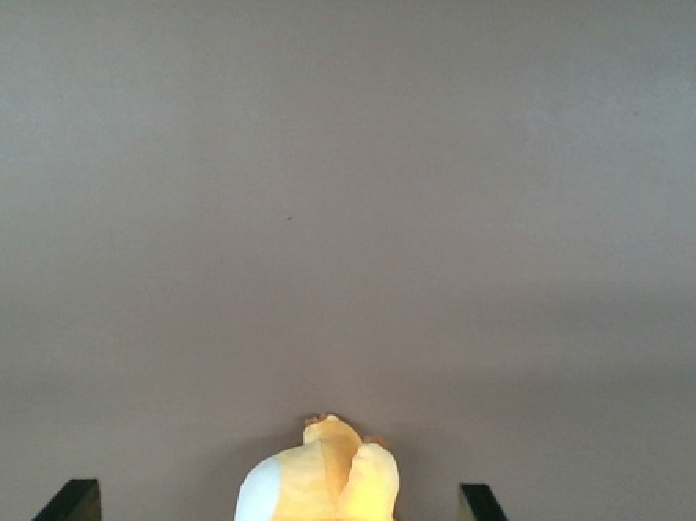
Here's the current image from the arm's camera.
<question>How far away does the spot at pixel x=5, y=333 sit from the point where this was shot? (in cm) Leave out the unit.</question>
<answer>54.1</answer>
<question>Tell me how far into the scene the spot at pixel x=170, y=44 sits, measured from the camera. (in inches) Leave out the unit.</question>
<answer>20.2</answer>
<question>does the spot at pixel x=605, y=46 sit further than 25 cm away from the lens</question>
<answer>yes</answer>
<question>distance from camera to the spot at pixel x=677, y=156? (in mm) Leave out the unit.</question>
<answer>531</answer>
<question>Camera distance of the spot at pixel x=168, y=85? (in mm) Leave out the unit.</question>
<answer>517</answer>
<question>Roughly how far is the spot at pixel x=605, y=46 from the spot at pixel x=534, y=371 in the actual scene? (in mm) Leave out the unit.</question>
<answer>277</answer>
